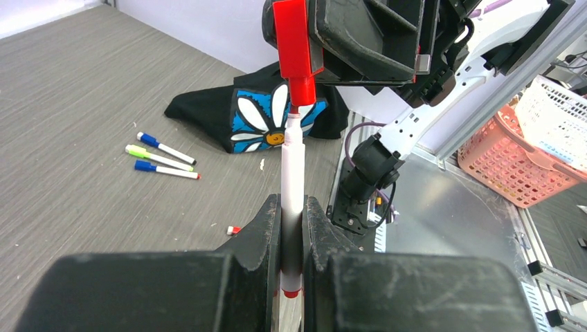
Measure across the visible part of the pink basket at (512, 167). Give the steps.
Actual size ≈ 24.9 cm
Opposite edges: (478, 131), (552, 195)
Size in pixels = √((552 − 478)² + (195 − 131)²) = 98 px
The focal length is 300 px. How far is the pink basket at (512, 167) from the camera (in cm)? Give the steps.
Distance from the camera = focal length × actual size ÷ size in pixels = 300 × 24.9 ÷ 98 = 76.2 cm
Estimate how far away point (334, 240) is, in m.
0.089
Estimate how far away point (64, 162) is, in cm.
45.2
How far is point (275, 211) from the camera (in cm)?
11.8
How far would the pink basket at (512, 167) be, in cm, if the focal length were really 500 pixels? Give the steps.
Distance from the camera = focal length × actual size ÷ size in pixels = 500 × 24.9 ÷ 98 = 127.0 cm
